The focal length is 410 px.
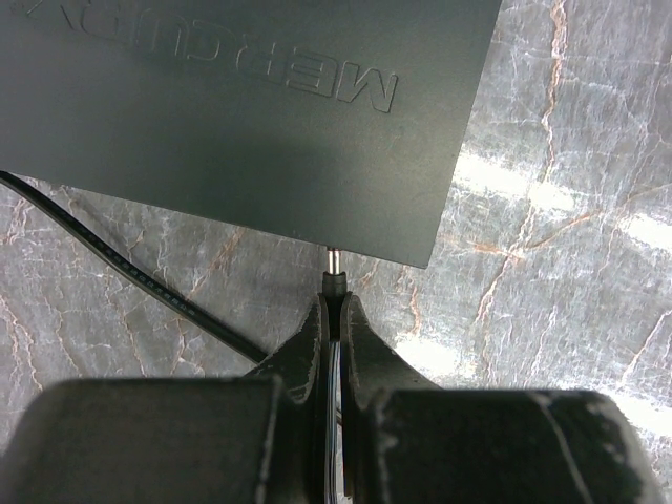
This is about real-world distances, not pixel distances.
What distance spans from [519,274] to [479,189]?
0.04 m

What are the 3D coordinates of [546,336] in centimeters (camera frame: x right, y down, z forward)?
(8.3, 3.4, 16.5)

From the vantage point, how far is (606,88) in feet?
0.49

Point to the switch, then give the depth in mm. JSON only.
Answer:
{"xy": [231, 116], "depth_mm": 120}

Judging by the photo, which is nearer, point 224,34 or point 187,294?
point 224,34

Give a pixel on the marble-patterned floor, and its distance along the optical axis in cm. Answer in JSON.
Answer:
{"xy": [567, 210], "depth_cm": 15.7}

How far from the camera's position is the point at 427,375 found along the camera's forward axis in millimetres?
166

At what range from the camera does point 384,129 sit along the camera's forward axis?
0.405ft

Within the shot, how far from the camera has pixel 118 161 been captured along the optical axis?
12.0cm

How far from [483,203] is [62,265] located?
0.16m

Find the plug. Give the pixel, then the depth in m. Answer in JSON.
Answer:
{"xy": [334, 279], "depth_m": 0.137}

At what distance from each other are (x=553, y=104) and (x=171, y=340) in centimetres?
16.8

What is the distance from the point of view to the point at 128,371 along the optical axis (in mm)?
159

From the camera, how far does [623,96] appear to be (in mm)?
150

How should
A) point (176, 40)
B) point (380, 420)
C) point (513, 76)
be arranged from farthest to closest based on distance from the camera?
point (513, 76), point (176, 40), point (380, 420)

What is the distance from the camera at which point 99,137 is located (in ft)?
0.39

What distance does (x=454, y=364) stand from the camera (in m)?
0.17

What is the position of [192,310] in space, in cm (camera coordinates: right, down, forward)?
(-5.6, 2.1, 15.3)

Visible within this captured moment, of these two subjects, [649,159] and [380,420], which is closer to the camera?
[380,420]

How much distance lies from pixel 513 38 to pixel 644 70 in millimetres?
51
